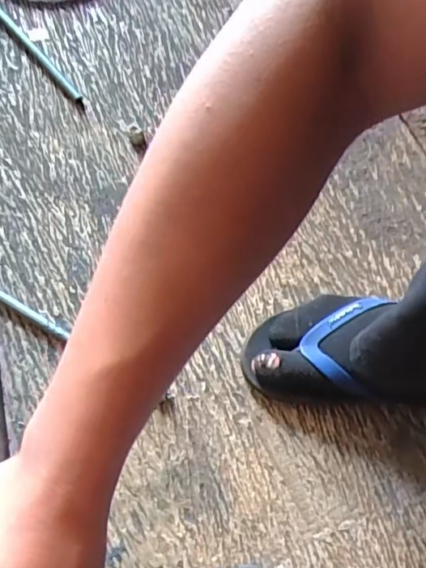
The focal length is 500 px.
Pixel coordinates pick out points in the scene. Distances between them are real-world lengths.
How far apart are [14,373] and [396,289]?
421 millimetres

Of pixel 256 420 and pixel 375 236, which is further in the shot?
pixel 375 236

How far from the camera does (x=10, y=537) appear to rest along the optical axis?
21.2cm

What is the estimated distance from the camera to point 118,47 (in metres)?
0.655

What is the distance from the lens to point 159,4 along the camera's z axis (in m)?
0.682

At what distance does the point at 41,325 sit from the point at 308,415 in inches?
11.56

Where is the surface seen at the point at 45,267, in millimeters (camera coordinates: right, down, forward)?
(-184, -17, 553)

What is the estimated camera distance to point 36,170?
0.591 meters

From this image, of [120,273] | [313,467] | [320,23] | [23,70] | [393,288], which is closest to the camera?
[320,23]

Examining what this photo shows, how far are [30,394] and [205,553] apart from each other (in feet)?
0.765

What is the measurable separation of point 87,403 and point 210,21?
608mm

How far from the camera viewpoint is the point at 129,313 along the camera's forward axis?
20.5 centimetres

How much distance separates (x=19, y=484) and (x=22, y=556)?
0.029m

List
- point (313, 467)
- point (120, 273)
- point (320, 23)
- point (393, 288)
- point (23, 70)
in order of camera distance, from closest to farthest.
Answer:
point (320, 23)
point (120, 273)
point (313, 467)
point (393, 288)
point (23, 70)

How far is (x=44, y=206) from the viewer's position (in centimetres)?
57.7

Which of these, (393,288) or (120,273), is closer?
(120,273)

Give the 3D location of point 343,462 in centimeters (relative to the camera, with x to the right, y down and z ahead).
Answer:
(13.2, 18.0, 49.6)

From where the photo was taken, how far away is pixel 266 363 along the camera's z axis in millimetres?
496

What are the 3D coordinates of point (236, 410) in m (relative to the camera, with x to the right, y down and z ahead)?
(0.024, 0.130, 0.510)

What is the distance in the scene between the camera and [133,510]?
0.474 meters

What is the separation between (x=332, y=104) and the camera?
0.641 ft

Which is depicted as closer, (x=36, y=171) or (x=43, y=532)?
(x=43, y=532)

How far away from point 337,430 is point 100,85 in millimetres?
492
